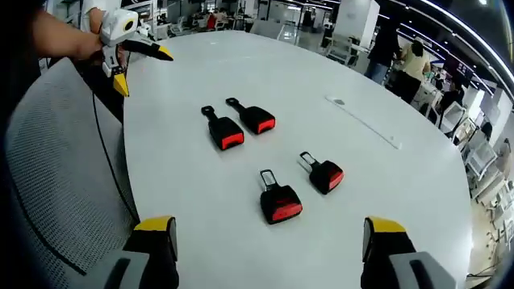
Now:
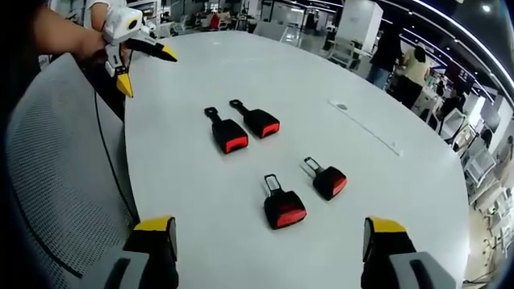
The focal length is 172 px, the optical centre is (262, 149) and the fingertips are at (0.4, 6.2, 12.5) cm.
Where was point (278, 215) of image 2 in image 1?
[274, 209]
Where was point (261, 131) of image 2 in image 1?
[256, 127]
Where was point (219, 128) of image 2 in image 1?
[215, 126]
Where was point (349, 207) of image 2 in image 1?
[347, 200]
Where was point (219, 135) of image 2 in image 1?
[215, 132]
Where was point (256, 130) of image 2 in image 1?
[252, 127]
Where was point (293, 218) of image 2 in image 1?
[289, 212]
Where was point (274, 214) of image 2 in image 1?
[270, 208]
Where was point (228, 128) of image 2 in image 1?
[224, 126]
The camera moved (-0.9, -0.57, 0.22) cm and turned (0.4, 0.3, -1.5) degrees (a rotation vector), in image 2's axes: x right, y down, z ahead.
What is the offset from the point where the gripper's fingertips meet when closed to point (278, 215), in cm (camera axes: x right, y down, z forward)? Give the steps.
Match in image 1: (274, 209)
Lens distortion: small
With the camera's turn undone = (274, 209) rotated by (-0.4, -0.3, 1.5) degrees = (272, 211)
Shift in x = 272 - 278 = -6 px, too small to triangulate
Depth ≈ 22.3 cm
Right of the camera ≈ 2.2 cm
Down from the camera ≈ 9.0 cm
From the fingertips = (right, down, depth) - fingertips = (2.2, 9.0, 22.3) - (0.4, 6.2, 12.5) = (1.8, 2.8, 9.8) cm
If I closed now, would that point be between the fingertips? no
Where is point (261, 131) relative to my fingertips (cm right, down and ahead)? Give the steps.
Match in image 1: (256, 127)
Lens distortion: small
With the camera's turn undone = (256, 127) rotated by (-0.4, -0.3, 1.5) degrees = (256, 128)
Shift in x = 256 - 261 = -5 px, too small to triangulate
Depth ≈ 34.8 cm
Right of the camera ≈ -0.2 cm
Down from the camera ≈ -3.8 cm
From the fingertips = (right, down, depth) - fingertips = (-0.2, -3.8, 34.8) - (0.4, 6.2, 12.5) = (-0.6, -10.0, 22.3) cm
If I closed now, would that point be between the fingertips? no
